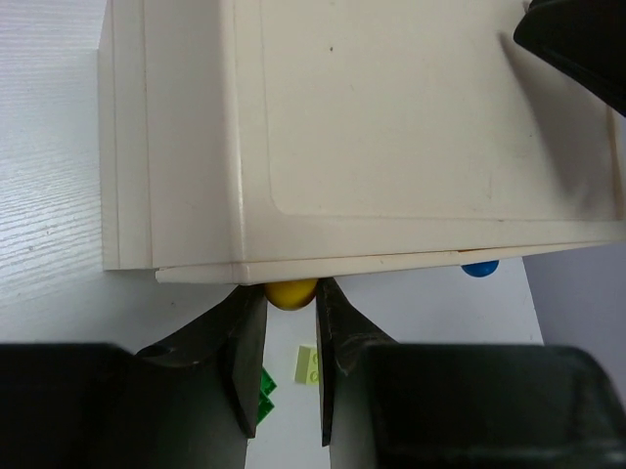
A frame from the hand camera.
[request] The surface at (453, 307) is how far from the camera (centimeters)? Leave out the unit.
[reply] 49.4
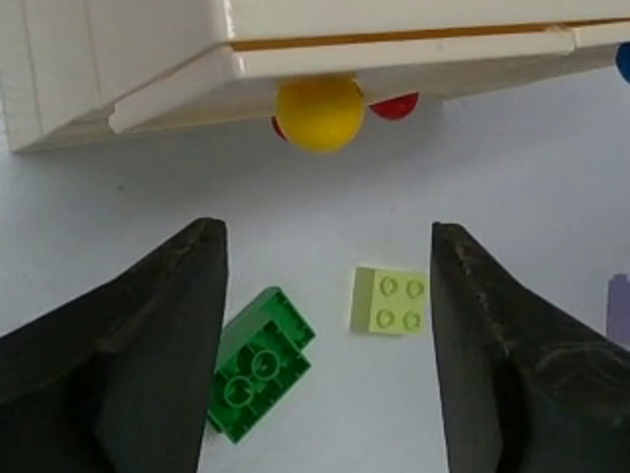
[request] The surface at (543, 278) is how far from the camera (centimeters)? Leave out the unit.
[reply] 46.7
